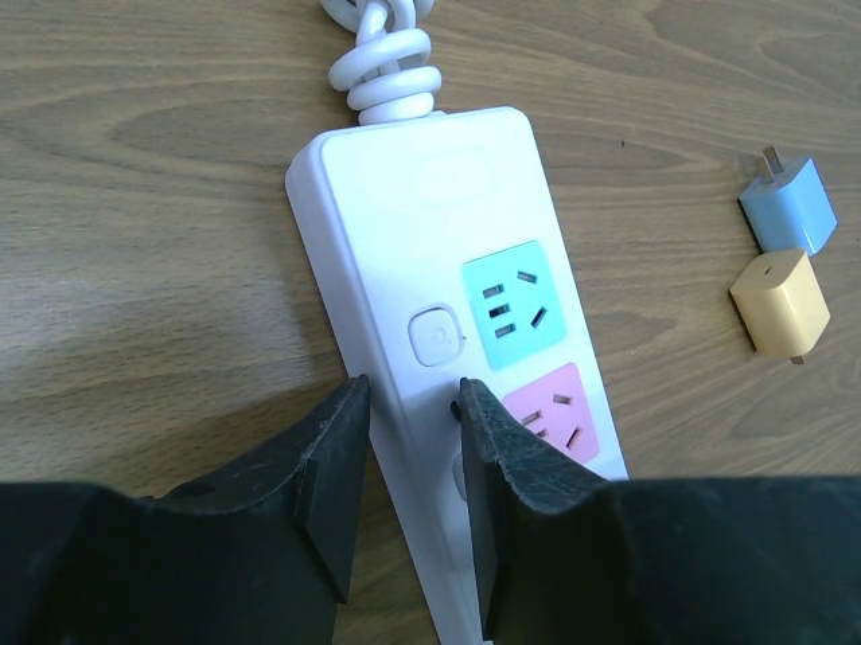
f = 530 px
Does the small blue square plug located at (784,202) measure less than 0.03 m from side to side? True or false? false
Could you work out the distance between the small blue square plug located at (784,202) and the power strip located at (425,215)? 0.222 m
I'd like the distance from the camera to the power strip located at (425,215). 0.148 m
